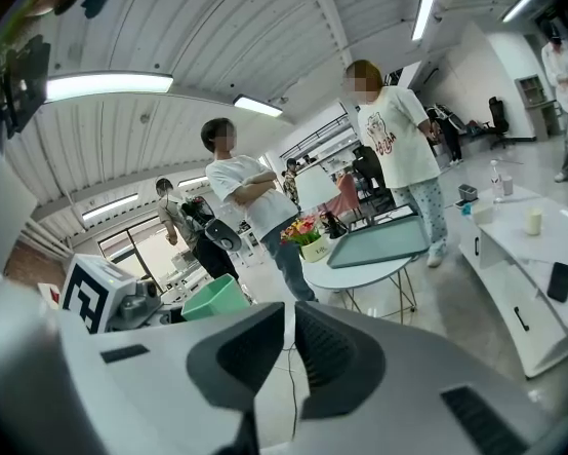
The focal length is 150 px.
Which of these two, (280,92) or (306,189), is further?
(280,92)

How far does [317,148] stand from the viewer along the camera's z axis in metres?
3.76

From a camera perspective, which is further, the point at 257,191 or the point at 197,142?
the point at 197,142

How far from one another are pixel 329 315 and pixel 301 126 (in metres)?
4.47

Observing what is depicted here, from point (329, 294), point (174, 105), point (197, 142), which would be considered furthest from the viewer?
point (197, 142)

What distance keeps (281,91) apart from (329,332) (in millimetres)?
3347

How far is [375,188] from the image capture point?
7.039 ft

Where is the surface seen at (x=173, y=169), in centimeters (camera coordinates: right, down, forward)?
(-245.5, -127.1, 292.1)

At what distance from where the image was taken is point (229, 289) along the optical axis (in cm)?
13.8

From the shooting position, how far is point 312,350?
3.18 inches

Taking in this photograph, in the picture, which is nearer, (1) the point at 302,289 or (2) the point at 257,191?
(2) the point at 257,191

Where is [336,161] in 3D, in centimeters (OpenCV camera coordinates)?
(124.6, -155.4, 339.1)

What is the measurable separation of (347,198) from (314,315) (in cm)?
258.5

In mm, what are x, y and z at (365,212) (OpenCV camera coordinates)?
(1609, -302, 2840)

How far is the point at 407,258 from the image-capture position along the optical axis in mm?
350

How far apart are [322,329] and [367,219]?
0.77 metres

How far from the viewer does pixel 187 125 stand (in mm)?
2090

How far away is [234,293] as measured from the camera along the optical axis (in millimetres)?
141

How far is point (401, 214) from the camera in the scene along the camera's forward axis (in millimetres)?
566

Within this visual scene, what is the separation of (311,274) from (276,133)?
14.131ft

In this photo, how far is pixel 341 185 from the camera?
234.1 centimetres

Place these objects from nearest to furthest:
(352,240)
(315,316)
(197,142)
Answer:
(315,316)
(352,240)
(197,142)

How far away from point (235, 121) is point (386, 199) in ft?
10.36
